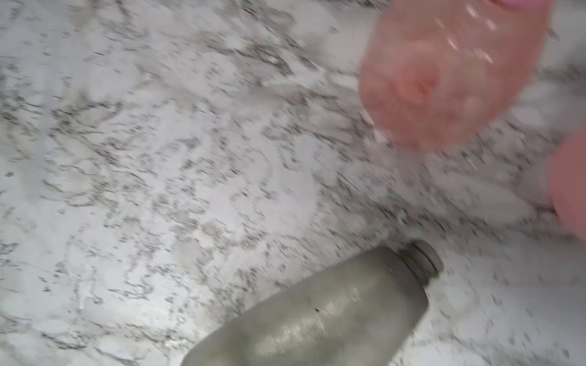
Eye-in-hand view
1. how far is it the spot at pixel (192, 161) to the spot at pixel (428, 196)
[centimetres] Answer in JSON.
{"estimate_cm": 17.2}
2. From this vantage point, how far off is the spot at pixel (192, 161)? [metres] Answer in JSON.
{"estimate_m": 0.247}
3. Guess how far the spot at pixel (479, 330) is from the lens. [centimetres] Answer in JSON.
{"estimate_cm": 22.0}
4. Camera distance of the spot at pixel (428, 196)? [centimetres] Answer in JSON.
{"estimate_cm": 23.4}
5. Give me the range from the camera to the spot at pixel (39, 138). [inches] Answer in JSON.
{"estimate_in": 10.1}
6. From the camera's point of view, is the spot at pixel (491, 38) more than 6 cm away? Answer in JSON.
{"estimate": true}
